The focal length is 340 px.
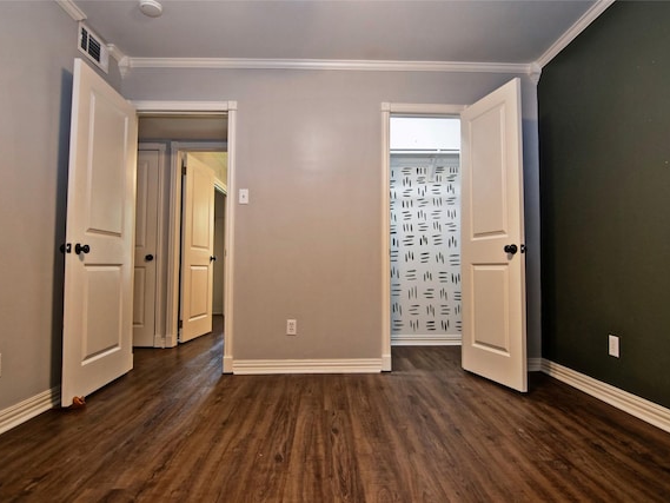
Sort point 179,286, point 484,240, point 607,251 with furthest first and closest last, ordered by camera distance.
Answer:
point 179,286
point 484,240
point 607,251

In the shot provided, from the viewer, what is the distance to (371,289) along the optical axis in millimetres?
2544

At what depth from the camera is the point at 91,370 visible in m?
2.04

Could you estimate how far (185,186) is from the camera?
3562 mm

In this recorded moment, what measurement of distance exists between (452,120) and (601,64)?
1613 millimetres

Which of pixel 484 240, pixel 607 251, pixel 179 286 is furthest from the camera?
pixel 179 286

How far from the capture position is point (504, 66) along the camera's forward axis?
104 inches

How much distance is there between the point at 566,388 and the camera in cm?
217

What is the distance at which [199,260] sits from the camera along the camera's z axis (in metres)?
3.80

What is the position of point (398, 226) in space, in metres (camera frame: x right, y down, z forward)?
(0.67, -0.26, 3.62)

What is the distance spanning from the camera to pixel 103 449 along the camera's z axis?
4.78ft

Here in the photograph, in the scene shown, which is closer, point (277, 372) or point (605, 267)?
point (605, 267)

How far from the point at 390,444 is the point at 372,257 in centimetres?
134

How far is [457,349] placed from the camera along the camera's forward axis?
129 inches

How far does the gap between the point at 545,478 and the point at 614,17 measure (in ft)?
7.85

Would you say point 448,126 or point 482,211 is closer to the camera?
point 482,211

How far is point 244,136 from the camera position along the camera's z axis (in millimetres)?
2572

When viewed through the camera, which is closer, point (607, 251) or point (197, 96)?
point (607, 251)

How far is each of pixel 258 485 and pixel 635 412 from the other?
6.23ft

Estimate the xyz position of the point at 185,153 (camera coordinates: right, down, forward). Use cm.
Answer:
(-153, -100, 357)

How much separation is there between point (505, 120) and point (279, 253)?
1.78m

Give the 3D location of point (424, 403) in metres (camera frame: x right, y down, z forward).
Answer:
(0.51, 0.85, 1.93)

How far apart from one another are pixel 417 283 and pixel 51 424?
2.97 m
